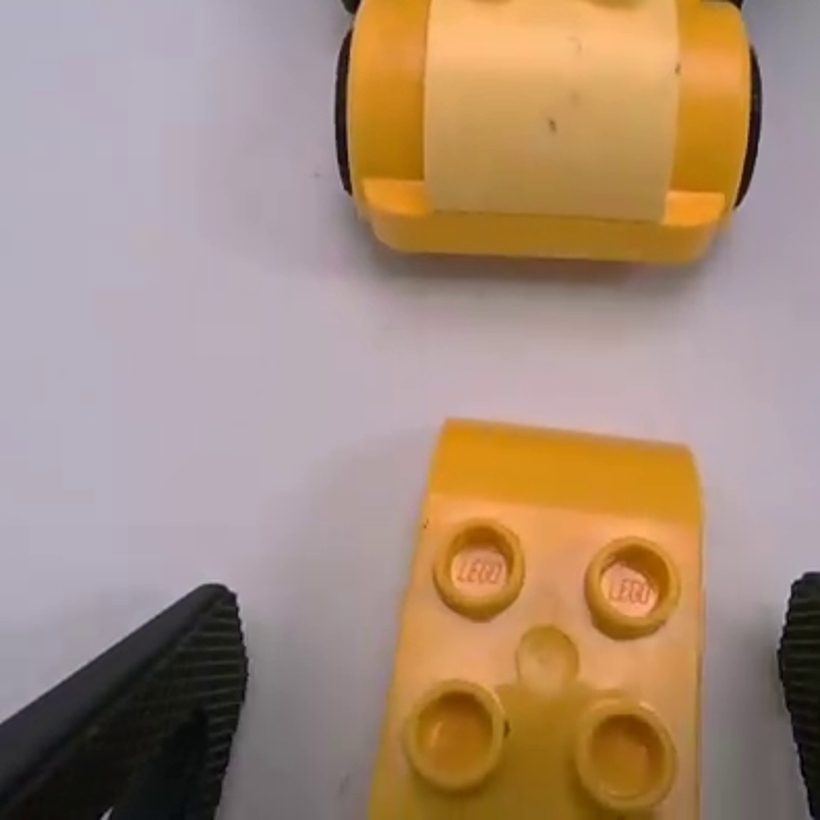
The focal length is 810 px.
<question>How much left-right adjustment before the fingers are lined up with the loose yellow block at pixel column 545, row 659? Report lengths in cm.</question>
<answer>From here, 0.3 centimetres right.</answer>
